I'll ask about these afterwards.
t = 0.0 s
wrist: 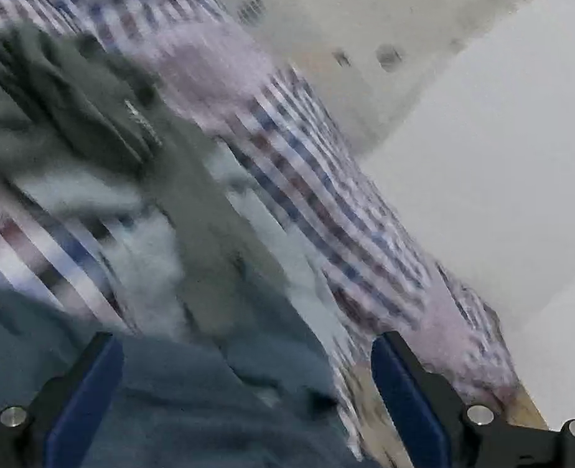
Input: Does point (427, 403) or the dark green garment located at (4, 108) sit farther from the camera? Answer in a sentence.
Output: Of the two, point (427, 403) and the dark green garment located at (4, 108), the farther is the dark green garment located at (4, 108).
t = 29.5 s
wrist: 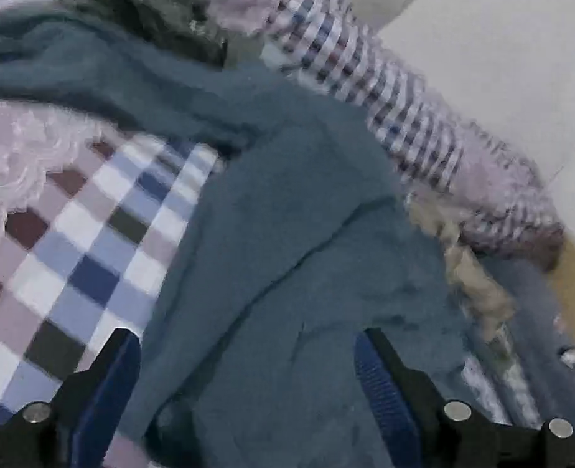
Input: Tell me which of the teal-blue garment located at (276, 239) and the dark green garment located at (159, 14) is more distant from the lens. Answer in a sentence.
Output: Of the teal-blue garment located at (276, 239) and the dark green garment located at (159, 14), the one with the larger depth is the dark green garment.
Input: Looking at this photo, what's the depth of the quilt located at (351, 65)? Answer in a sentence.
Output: The quilt located at (351, 65) is at a depth of 0.829 m.
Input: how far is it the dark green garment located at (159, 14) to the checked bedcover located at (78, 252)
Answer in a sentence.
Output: A straight line from the dark green garment located at (159, 14) to the checked bedcover located at (78, 252) would be 0.364 m long.
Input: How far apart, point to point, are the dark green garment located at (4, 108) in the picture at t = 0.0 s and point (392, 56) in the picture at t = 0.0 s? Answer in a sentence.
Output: The distance separating the dark green garment located at (4, 108) in the picture at t = 0.0 s and point (392, 56) in the picture at t = 0.0 s is roughly 1.172 m.
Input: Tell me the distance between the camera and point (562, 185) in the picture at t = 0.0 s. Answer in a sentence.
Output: Seen from the camera, point (562, 185) in the picture at t = 0.0 s lies at a depth of 1.281 m.
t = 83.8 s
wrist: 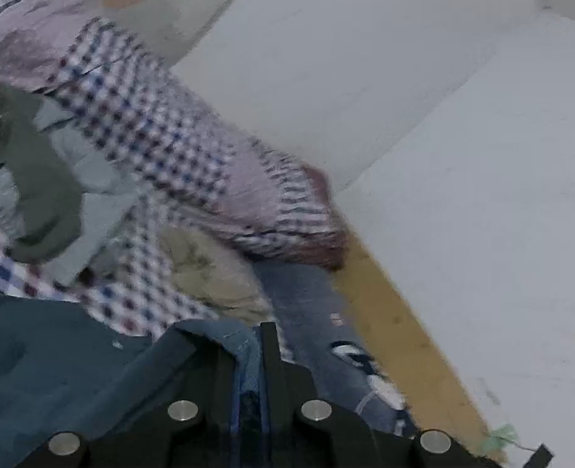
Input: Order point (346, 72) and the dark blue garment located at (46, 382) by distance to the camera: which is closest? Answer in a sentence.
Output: For point (346, 72) versus the dark blue garment located at (46, 382), closer to the camera is the dark blue garment located at (46, 382).
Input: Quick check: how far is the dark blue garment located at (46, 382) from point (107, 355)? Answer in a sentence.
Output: As the crow flies, the dark blue garment located at (46, 382) to point (107, 355) is 0.134 m.
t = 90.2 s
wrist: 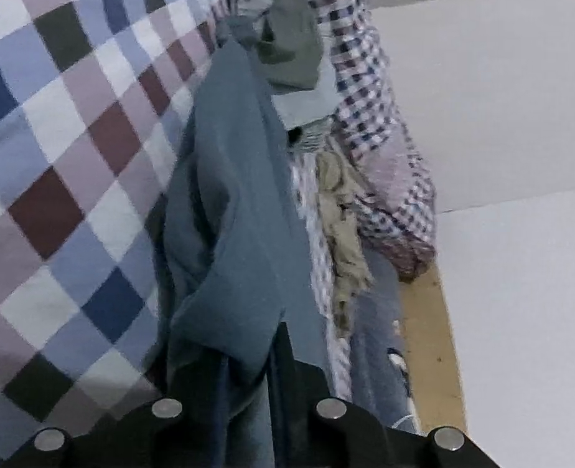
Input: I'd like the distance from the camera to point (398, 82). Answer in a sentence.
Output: In this image, the depth of point (398, 82) is roughly 1.421 m.
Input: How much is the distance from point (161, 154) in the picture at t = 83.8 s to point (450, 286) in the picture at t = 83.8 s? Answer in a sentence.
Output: Taking depth into account, point (161, 154) in the picture at t = 83.8 s and point (450, 286) in the picture at t = 83.8 s are 1.176 m apart.
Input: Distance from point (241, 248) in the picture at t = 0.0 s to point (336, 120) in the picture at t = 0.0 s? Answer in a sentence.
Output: distance from point (336, 120) in the picture at t = 0.0 s to point (241, 248) in the picture at t = 0.0 s is roughly 0.929 m
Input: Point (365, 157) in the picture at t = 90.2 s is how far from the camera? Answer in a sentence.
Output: Seen from the camera, point (365, 157) in the picture at t = 90.2 s lies at a depth of 1.115 m.
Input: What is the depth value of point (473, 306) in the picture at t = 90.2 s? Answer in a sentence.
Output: The scene depth at point (473, 306) in the picture at t = 90.2 s is 1.493 m.
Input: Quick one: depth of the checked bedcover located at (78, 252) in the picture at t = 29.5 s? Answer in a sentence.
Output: The camera is separated from the checked bedcover located at (78, 252) in the picture at t = 29.5 s by 0.185 m.
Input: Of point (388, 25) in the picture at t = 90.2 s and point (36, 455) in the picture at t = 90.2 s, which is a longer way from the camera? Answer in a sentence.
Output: In terms of distance to the camera, between point (388, 25) in the picture at t = 90.2 s and point (36, 455) in the picture at t = 90.2 s the larger belongs to point (388, 25) in the picture at t = 90.2 s.
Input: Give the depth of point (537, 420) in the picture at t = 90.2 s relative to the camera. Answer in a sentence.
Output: From where the picture was taken, point (537, 420) in the picture at t = 90.2 s is about 1.077 m away.
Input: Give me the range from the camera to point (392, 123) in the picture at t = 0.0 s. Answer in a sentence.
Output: Seen from the camera, point (392, 123) in the picture at t = 0.0 s lies at a depth of 1.203 m.
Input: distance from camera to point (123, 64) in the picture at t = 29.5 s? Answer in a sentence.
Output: Looking through the camera, point (123, 64) in the picture at t = 29.5 s is about 0.329 m away.
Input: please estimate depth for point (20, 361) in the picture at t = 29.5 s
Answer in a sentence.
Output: The picture puts point (20, 361) in the picture at t = 29.5 s at a depth of 0.131 m.
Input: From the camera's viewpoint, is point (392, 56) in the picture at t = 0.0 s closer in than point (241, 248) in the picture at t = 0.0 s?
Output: no
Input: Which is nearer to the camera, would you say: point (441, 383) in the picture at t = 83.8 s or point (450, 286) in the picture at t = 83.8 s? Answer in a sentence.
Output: Point (441, 383) in the picture at t = 83.8 s and point (450, 286) in the picture at t = 83.8 s differ in depth, and the closer of them is point (441, 383) in the picture at t = 83.8 s.
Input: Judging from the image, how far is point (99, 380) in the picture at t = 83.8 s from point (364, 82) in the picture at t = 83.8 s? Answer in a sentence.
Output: Measured in 3D, the distance from point (99, 380) in the picture at t = 83.8 s to point (364, 82) in the picture at t = 83.8 s is 1.660 m.
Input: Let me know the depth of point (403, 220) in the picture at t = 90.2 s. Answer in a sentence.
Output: As far as I can tell, point (403, 220) in the picture at t = 90.2 s is 1.301 m from the camera.
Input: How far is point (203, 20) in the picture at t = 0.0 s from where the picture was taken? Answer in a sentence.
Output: The scene depth at point (203, 20) in the picture at t = 0.0 s is 0.703 m.
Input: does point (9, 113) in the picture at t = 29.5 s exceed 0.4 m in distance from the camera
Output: no
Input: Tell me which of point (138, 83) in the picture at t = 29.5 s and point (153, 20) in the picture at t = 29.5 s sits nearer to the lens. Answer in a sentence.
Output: Out of point (138, 83) in the picture at t = 29.5 s and point (153, 20) in the picture at t = 29.5 s, closest to the camera is point (138, 83) in the picture at t = 29.5 s.
